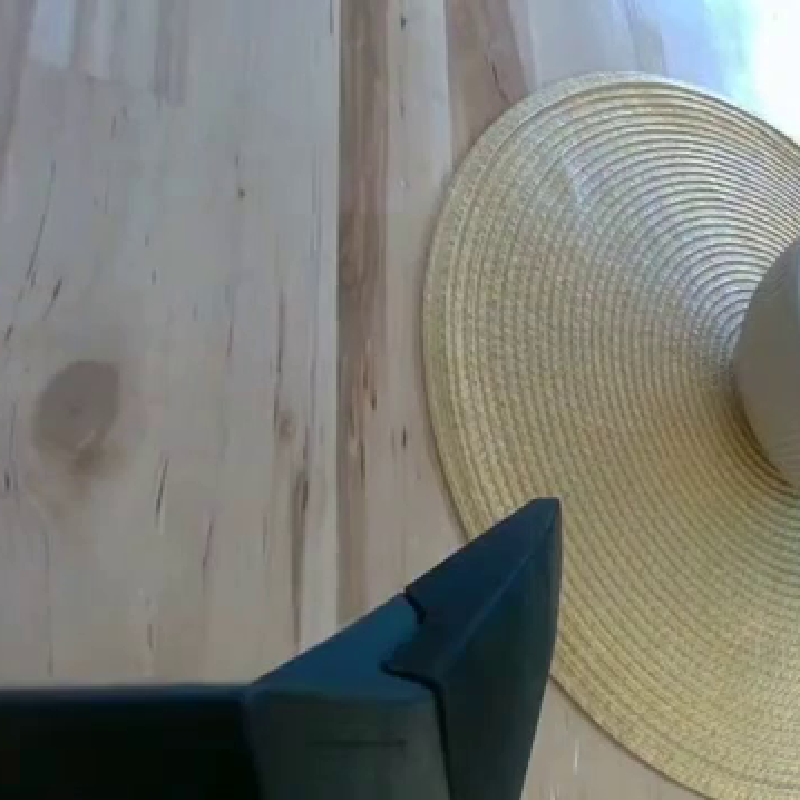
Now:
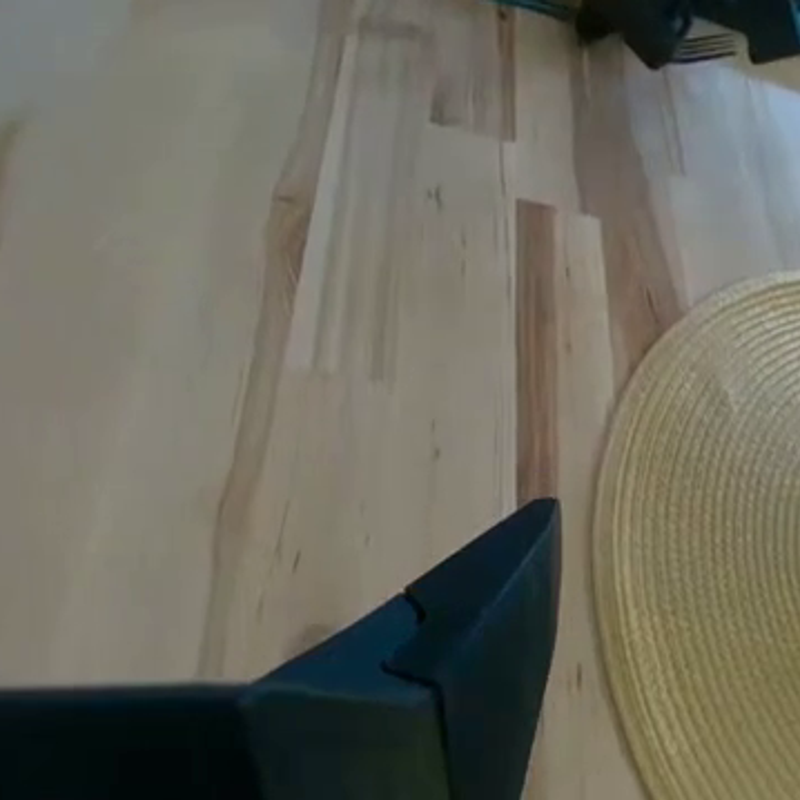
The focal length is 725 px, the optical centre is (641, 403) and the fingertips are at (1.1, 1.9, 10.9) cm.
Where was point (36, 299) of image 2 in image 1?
out of view
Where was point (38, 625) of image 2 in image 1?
out of view
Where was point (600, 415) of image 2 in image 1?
[435, 181]
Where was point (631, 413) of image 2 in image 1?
[470, 184]
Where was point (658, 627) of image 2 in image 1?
[489, 398]
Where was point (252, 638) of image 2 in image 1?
[0, 367]
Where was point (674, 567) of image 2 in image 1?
[508, 342]
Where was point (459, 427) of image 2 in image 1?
[270, 167]
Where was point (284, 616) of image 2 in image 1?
[42, 348]
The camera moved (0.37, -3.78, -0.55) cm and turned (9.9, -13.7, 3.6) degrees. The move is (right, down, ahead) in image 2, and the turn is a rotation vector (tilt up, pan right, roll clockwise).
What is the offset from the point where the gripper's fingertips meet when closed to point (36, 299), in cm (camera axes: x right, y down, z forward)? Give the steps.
Match in image 1: out of view, so can't triangulate
Estimated depth ≈ 24.4 cm
Right of the camera ≈ -20.7 cm
Down from the camera ≈ -3.5 cm
Offset = (right, down, depth) − fingertips = (-20.7, -3.5, 24.4) − (1.1, 1.9, 10.9) = (-21.8, -5.4, 13.5) cm
Would the fingertips close on that exact spot? no
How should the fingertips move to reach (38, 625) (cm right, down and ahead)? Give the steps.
Match in image 1: out of view, so can't triangulate
Estimated depth ≈ 20.0 cm
Right of the camera ≈ -16.9 cm
Down from the camera ≈ 6.2 cm
Offset = (right, down, depth) − fingertips = (-16.9, 6.2, 20.0) − (1.1, 1.9, 10.9) = (-18.0, 4.3, 9.1) cm
Would the fingertips close on that exact spot? no
